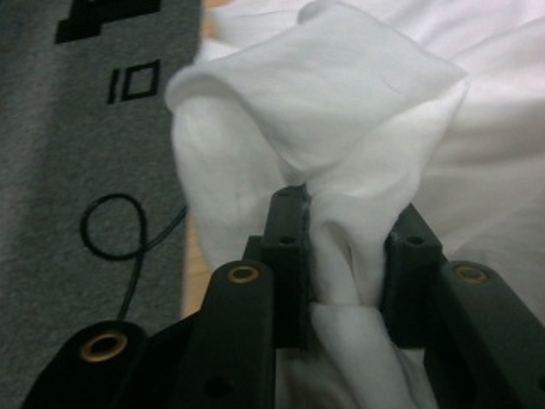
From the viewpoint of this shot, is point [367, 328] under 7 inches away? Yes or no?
yes
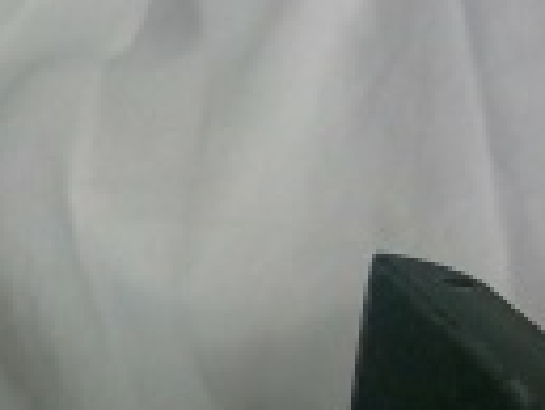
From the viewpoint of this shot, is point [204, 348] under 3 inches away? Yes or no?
no
